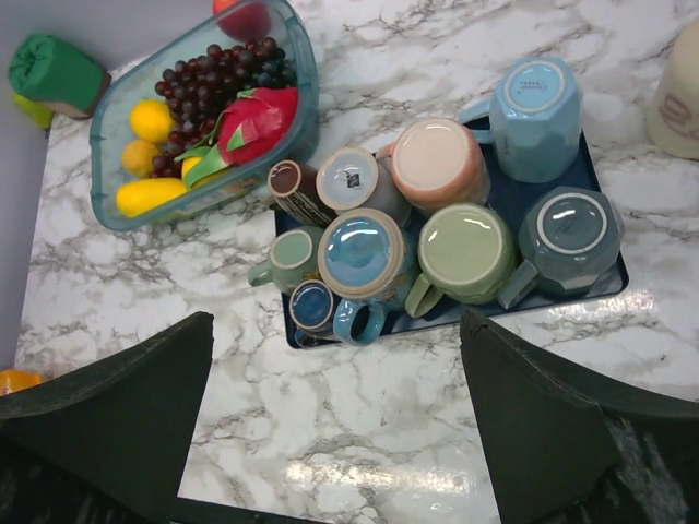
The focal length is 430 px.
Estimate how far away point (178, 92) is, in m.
0.575
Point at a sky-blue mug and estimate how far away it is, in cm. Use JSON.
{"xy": [535, 109], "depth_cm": 34.3}
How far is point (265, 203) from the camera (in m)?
0.579
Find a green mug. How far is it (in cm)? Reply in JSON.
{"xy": [464, 251], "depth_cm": 36.8}
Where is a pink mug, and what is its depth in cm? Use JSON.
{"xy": [437, 162], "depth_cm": 39.3}
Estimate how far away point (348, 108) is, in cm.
55.5
